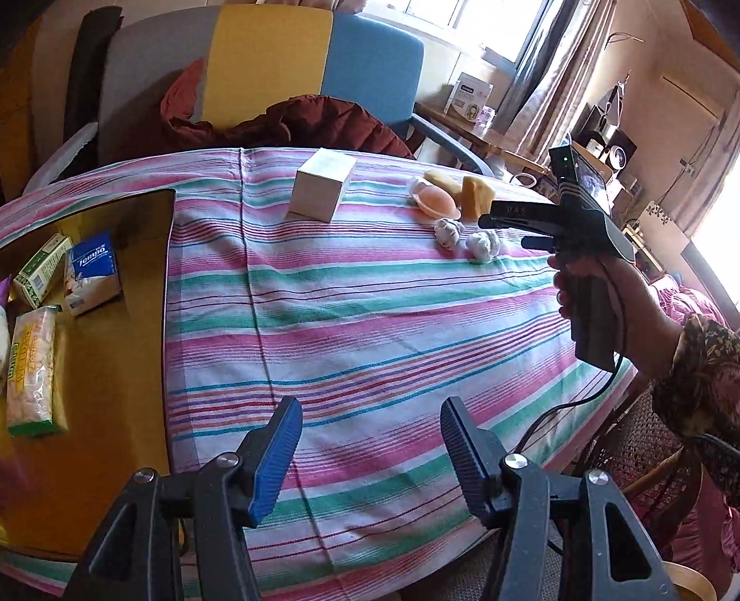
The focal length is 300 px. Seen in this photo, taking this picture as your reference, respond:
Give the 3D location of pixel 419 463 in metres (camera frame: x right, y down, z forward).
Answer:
(0.031, 0.103, 0.167)

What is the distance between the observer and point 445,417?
0.353 ft

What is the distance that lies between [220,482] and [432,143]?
1744 mm

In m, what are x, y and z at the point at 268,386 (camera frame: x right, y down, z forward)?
(-0.064, 0.054, 0.176)

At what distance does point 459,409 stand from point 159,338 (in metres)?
0.198

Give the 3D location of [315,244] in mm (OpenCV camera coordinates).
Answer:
(-52, -54, 281)

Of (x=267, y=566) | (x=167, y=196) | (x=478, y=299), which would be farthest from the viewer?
(x=478, y=299)

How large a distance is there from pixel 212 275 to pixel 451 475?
236mm

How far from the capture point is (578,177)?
20.2 centimetres

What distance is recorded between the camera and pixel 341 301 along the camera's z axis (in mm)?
240

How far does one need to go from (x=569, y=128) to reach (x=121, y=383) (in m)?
2.167

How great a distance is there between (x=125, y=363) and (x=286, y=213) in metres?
0.221

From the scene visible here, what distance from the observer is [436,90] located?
1.208m

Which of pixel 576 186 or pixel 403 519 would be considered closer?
pixel 403 519

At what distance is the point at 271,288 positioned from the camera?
0.230 meters

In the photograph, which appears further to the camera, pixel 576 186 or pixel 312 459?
pixel 576 186

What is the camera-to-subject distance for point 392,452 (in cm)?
16.8

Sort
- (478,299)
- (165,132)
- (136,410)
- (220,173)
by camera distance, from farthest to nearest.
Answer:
(165,132) → (220,173) → (478,299) → (136,410)

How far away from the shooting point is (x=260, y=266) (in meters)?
0.242

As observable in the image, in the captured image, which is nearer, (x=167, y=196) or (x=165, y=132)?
(x=167, y=196)

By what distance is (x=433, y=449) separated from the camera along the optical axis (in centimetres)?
17.6

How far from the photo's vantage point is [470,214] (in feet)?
1.386

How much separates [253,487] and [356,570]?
116 millimetres
